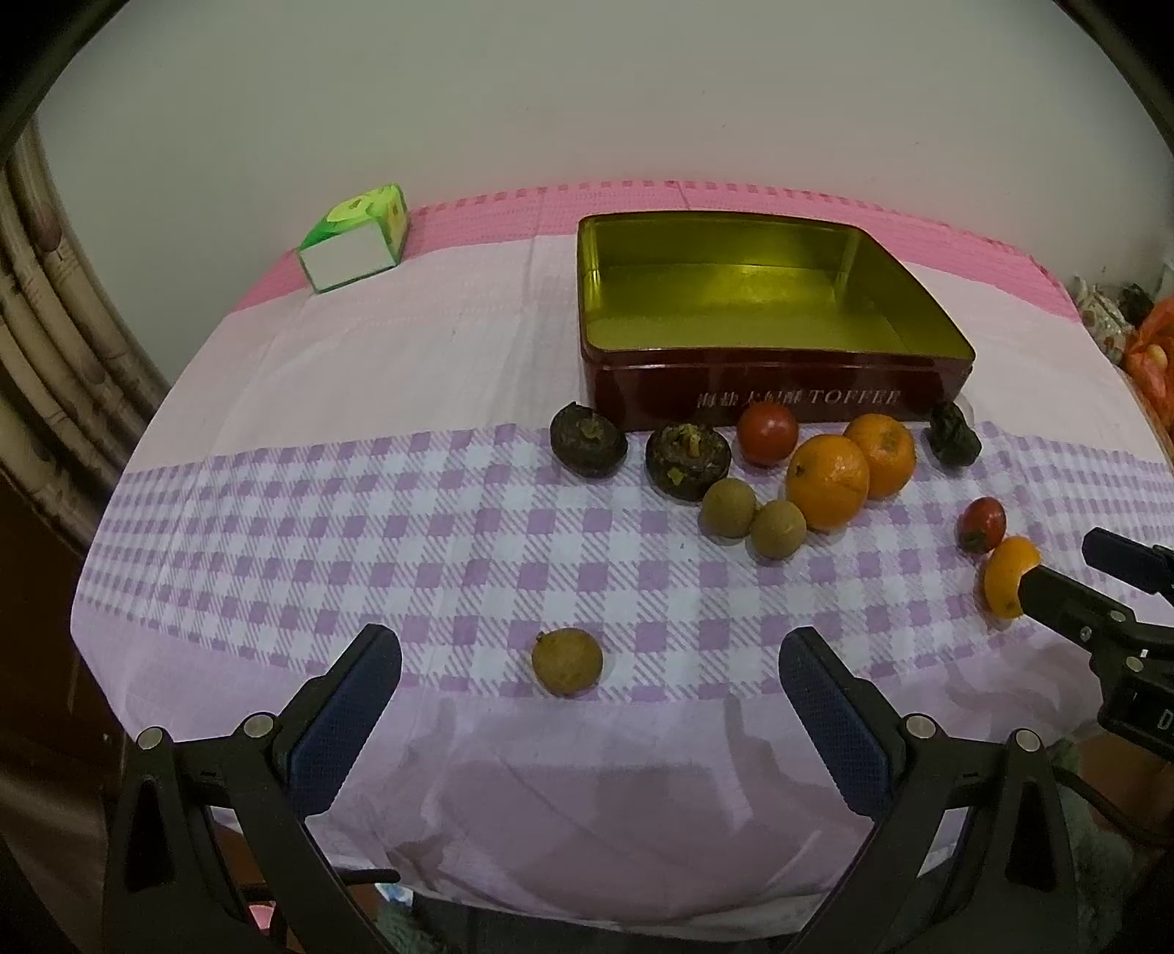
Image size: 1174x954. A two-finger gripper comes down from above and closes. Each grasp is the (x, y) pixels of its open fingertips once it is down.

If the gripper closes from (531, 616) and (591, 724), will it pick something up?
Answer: Yes

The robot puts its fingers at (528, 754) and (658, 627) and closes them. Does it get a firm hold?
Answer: No

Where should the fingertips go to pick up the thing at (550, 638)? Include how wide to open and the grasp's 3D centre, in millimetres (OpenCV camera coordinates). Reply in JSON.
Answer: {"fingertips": [[518, 696], [621, 633]], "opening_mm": 47, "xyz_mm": [-7, 65, 166]}

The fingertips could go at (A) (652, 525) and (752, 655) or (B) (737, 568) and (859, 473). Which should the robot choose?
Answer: B

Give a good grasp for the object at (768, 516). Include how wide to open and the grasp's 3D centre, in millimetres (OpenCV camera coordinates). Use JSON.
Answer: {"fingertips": [[781, 454], [825, 562]], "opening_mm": 59, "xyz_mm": [98, 4, 190]}

